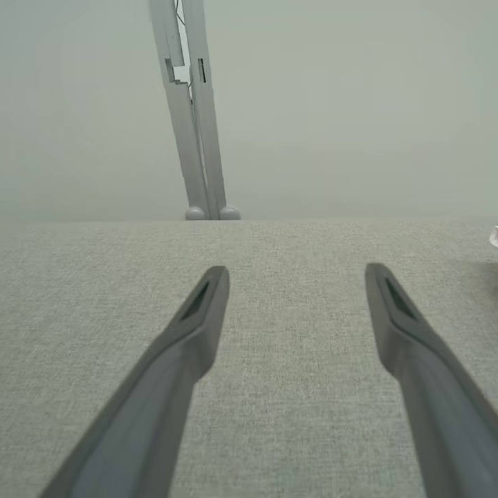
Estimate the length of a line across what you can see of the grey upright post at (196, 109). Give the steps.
True size ≈ 8.0 cm
Edge pixels: (170, 114), (214, 106)
Size in the image = √((214 − 170)² + (114 − 106)²) = 45 px
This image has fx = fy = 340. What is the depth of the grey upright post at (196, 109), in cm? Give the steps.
Distance = focal length × true size / size in the image = 340 × 8.0 / 45 = 60.4 cm
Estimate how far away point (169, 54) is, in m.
0.545
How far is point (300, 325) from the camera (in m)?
0.238
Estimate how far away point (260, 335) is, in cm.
22.9
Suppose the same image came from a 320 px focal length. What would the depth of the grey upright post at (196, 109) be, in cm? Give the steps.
Distance = focal length × true size / size in the image = 320 × 8.0 / 45 = 56.9 cm
